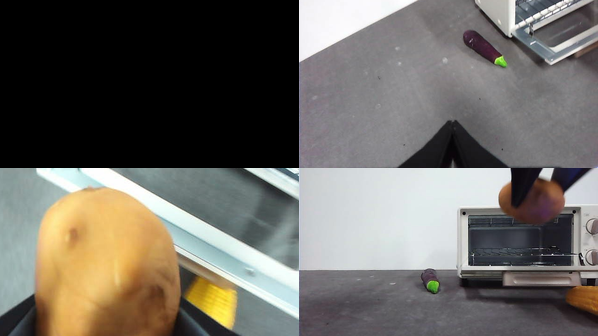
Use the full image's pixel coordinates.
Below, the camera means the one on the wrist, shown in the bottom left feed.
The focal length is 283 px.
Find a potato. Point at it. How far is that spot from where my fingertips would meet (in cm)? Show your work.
Where the fingertips would meet: at (108, 298), depth ≈ 13.4 cm
Potato: at (108, 289), depth ≈ 8.5 cm
Ahead = object depth − fingertip depth = 8.5 − 13.4 = -4.9 cm
Right of the fingertips ≈ 0.0 cm
Down from the fingertips ≈ -1.2 cm
Distance = √(ahead² + right² + down²) = √((-4.9)² + 0.0² + (-1.2)²) = 5.0 cm
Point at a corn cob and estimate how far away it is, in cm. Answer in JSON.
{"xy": [207, 305], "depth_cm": 26.9}
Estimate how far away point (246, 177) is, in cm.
35.4
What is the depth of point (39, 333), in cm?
10.5
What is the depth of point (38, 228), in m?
0.30
